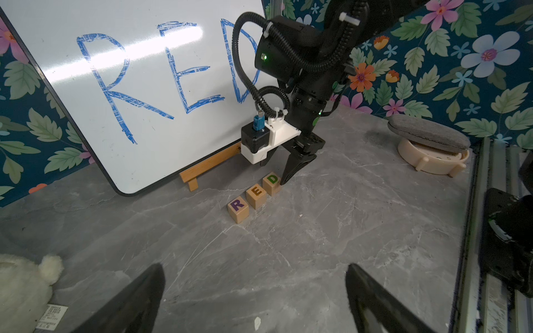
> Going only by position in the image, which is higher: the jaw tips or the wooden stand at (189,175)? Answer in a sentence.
In the image, the wooden stand at (189,175) appears higher than the jaw tips.
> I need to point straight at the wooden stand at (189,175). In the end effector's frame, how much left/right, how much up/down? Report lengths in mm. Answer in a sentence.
To center the wooden stand at (189,175) on the tool axis, the gripper moves 136 millimetres left and 93 millimetres down.
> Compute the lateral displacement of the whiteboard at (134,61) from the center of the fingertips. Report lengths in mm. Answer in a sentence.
The TCP must translate sideways to align with the whiteboard at (134,61), by 202 millimetres left.
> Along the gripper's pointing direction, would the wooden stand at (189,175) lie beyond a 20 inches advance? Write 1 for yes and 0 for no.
0
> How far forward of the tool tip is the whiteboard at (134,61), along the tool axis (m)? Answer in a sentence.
Measured along the approach axis, the fingertips are short of the whiteboard at (134,61) by 0.282 metres.
